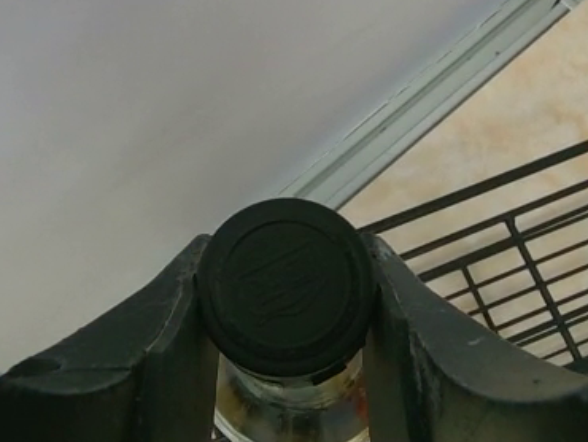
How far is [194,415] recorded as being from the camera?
104mm

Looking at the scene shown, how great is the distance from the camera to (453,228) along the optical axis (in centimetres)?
50.1

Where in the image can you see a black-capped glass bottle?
[283, 286]

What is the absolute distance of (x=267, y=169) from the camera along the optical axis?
1.623 feet

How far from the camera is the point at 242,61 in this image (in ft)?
1.082

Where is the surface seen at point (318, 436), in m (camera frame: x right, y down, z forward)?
(0.006, 0.051, 0.153)

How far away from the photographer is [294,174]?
0.545 meters

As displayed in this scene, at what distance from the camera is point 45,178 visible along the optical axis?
28.8cm

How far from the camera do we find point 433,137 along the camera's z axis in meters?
0.531

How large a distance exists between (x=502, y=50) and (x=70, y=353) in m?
0.568

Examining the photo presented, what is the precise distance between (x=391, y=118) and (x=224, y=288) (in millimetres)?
477

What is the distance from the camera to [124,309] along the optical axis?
0.099 m

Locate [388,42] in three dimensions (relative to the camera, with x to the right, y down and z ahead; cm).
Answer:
(7.2, -13.6, 46.3)

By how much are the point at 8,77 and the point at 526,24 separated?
0.503m

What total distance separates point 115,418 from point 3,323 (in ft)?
1.175

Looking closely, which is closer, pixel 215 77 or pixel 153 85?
pixel 153 85

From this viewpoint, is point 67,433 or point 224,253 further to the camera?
point 224,253

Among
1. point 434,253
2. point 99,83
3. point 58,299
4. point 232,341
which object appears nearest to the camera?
point 232,341
